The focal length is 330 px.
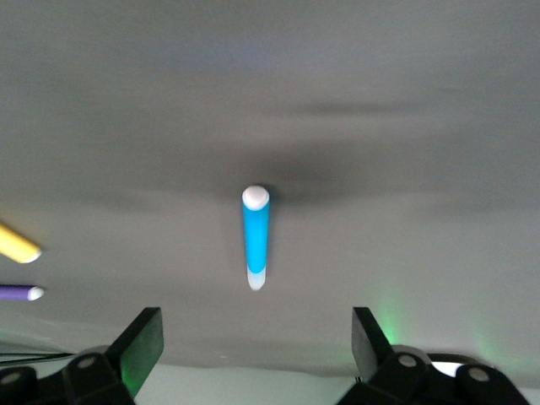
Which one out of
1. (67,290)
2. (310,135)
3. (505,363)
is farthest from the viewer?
(505,363)

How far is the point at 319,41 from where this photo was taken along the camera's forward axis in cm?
12.2

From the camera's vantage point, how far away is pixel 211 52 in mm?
129

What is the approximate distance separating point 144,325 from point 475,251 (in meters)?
0.226

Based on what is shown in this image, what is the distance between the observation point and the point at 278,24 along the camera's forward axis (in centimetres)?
11.8

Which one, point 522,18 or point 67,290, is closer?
point 522,18

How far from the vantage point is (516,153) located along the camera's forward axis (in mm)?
159

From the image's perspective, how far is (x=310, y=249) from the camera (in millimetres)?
252

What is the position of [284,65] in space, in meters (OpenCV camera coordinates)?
(0.005, -0.056, 0.131)

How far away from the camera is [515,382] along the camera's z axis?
60.3 centimetres

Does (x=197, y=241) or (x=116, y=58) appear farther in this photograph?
(x=197, y=241)

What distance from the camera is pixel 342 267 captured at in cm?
27.4

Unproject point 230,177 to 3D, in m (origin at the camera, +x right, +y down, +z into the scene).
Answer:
(-0.024, -0.015, 0.190)

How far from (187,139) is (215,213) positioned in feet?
0.218

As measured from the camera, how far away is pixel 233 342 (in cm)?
52.0

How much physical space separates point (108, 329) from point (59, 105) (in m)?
0.464

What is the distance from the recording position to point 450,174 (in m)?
0.173

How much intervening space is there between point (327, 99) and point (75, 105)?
0.119 m

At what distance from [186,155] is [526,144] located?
16.9 cm

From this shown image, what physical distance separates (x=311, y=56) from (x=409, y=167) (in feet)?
0.269

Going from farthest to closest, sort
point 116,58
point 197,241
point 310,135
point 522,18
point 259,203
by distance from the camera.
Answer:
point 197,241 > point 259,203 > point 310,135 > point 116,58 > point 522,18

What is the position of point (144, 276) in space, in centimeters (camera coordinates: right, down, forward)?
(-12.6, 7.2, 32.2)

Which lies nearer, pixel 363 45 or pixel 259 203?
pixel 363 45
